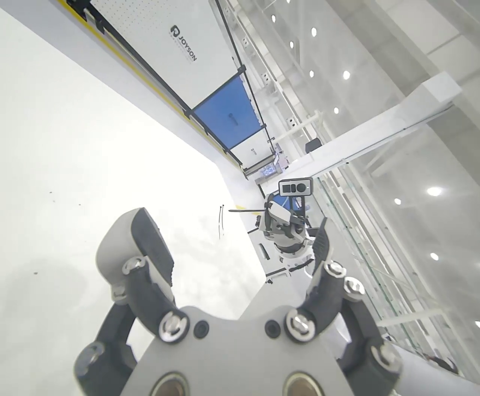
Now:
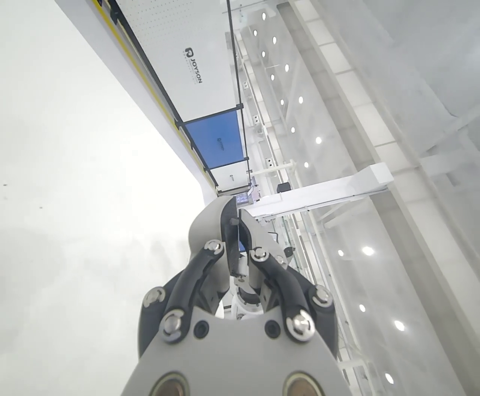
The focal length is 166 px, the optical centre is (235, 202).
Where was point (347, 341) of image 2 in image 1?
[419, 292]
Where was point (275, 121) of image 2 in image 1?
[288, 71]
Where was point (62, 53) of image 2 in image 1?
[54, 78]
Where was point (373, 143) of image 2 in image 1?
[424, 51]
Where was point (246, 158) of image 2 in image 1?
[264, 125]
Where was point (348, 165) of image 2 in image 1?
[392, 93]
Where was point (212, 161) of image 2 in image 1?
[230, 140]
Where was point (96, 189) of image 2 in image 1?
[117, 186]
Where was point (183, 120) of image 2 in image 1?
[191, 107]
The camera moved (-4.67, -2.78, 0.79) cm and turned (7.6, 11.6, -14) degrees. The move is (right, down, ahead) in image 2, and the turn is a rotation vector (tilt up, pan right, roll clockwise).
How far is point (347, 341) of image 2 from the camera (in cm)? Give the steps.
Same point in image 1: (419, 292)
Lens distortion: small
Corrected for the turn = (419, 292) rotated by (-7.6, -11.6, 14) degrees = (344, 340)
Parallax in x = 344 − 347 = -3 px, too small to triangulate
Depth ≈ 401.0 cm
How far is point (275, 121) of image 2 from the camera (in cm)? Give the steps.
Same point in image 1: (288, 71)
Lens distortion: small
Corrected for the turn = (288, 71) rotated by (-7.6, -11.6, 14) degrees = (274, 119)
Parallax in y = 119 − 121 = -2 px, too small to triangulate
Depth ≈ 522.9 cm
